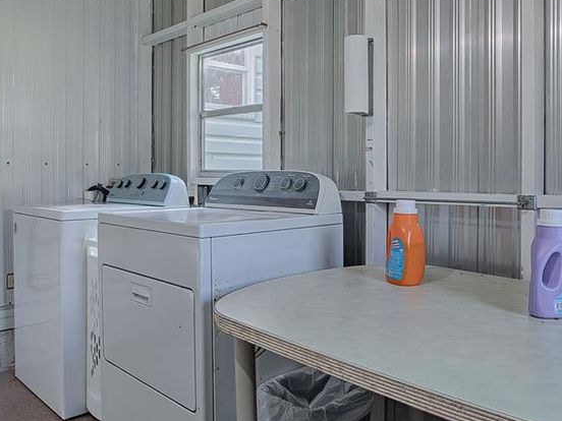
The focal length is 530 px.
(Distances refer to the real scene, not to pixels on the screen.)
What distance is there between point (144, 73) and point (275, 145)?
4.92ft

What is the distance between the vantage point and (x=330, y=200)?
2187 mm

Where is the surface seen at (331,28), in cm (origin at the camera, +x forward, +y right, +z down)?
(253, 24, -88)

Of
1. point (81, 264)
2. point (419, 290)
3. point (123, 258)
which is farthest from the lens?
point (81, 264)

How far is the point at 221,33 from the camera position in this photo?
3.17 m

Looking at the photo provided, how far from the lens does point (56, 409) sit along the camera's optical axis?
270 cm

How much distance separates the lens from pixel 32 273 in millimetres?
2840

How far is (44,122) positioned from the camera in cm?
337

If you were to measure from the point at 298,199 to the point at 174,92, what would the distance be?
176 centimetres

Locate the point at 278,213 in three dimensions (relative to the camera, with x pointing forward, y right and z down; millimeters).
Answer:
(2223, -9, 8)

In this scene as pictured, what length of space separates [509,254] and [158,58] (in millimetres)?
2755

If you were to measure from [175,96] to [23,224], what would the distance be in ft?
4.13

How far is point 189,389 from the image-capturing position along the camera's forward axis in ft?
6.17

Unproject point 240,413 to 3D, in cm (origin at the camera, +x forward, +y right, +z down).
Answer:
(147, -11, 55)

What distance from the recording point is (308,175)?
2235 mm

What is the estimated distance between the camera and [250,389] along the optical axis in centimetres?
146

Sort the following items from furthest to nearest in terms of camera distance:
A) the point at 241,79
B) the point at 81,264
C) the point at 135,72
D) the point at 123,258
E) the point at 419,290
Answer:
the point at 135,72, the point at 241,79, the point at 81,264, the point at 123,258, the point at 419,290

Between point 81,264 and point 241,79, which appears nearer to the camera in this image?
point 81,264

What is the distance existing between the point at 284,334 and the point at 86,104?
282 centimetres

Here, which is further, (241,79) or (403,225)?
(241,79)

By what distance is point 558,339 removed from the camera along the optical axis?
1.14m

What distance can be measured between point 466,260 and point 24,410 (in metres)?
2.27

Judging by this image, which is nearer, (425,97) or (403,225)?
(403,225)
